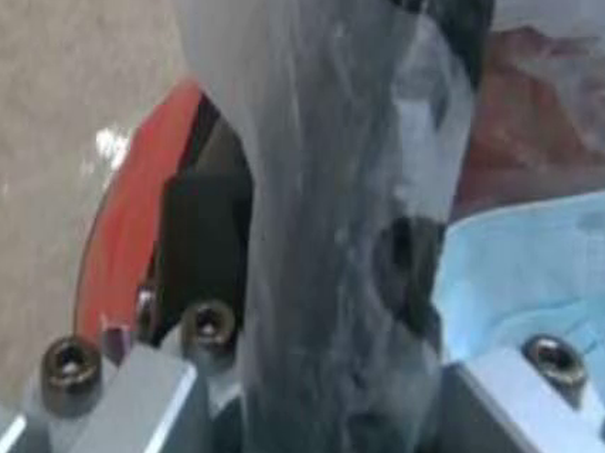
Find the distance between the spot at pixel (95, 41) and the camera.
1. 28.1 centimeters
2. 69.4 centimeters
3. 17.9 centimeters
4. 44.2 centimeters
4
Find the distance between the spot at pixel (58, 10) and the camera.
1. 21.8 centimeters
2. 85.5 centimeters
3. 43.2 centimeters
3
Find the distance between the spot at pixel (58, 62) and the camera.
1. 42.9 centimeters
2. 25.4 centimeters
1
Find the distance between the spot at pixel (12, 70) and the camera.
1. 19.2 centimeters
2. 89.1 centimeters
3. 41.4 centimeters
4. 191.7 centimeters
3
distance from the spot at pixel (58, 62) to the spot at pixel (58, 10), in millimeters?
27 millimeters.
